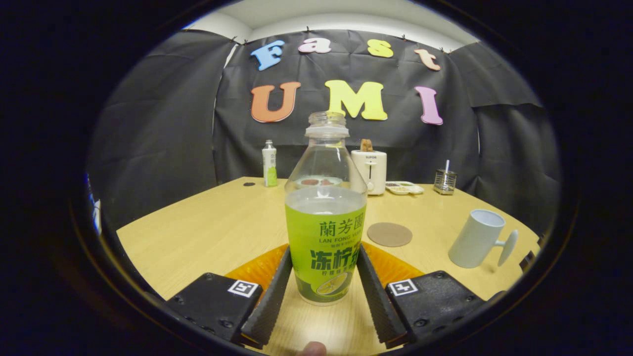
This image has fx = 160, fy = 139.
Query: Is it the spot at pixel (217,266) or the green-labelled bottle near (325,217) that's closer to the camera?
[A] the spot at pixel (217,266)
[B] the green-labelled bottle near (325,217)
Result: [B] the green-labelled bottle near (325,217)
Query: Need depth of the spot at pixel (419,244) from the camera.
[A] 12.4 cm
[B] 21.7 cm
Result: [B] 21.7 cm
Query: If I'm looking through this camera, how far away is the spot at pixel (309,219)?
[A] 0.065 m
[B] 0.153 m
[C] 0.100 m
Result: [C] 0.100 m
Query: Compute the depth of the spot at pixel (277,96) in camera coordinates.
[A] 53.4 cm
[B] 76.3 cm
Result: [B] 76.3 cm
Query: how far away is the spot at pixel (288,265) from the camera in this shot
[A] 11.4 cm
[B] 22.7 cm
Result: [A] 11.4 cm
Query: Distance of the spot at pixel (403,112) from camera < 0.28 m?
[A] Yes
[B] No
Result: [B] No
